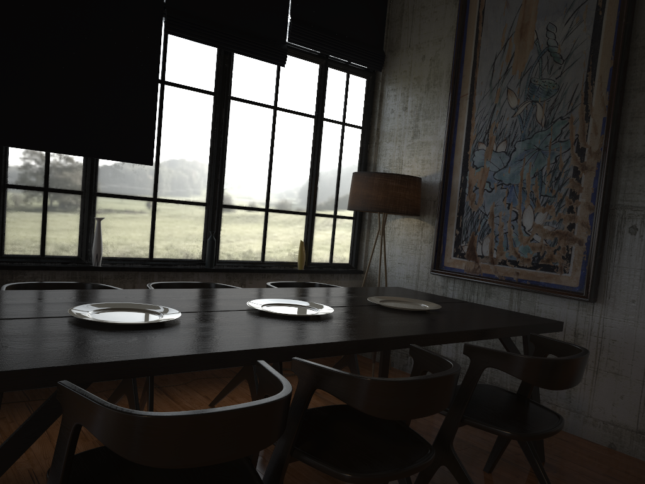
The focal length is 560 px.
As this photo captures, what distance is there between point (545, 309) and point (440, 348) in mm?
1223

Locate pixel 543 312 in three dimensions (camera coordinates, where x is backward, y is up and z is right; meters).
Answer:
(-4.79, -0.45, 1.89)

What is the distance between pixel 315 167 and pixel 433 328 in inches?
126

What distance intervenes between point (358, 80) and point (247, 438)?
5287 mm

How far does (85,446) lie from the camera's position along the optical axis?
3.54 metres

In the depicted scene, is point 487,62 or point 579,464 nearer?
point 579,464

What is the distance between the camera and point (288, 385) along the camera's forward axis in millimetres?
1939

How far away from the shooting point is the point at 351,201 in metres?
5.61

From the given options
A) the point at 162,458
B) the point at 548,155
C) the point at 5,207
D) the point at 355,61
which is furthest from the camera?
the point at 355,61

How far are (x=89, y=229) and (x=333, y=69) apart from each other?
10.1 feet

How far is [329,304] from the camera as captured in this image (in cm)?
373

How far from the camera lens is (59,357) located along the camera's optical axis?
6.48 feet

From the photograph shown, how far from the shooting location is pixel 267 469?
2.40m

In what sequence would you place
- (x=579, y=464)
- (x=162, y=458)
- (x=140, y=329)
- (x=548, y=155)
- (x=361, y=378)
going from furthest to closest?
(x=548, y=155) > (x=579, y=464) > (x=140, y=329) > (x=361, y=378) > (x=162, y=458)

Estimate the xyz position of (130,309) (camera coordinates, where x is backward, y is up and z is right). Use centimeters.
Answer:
(-292, -26, -101)

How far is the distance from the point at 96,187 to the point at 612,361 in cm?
439

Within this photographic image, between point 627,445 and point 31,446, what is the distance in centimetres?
419

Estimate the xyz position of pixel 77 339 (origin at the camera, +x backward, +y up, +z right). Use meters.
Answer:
(-2.24, -0.32, -0.98)

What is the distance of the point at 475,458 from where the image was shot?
3.90 m

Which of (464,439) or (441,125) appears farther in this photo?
(441,125)

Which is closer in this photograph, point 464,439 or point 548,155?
point 464,439

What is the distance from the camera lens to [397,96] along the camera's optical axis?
622 centimetres

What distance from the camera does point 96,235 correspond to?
4620 millimetres
